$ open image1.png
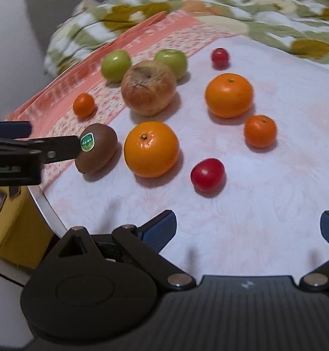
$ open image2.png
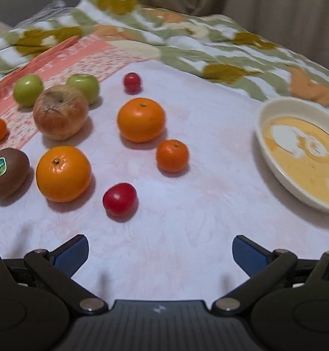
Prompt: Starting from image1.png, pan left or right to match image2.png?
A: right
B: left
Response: A

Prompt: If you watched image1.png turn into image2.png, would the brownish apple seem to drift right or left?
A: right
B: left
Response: B

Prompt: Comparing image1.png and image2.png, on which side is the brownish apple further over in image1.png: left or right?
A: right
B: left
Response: A

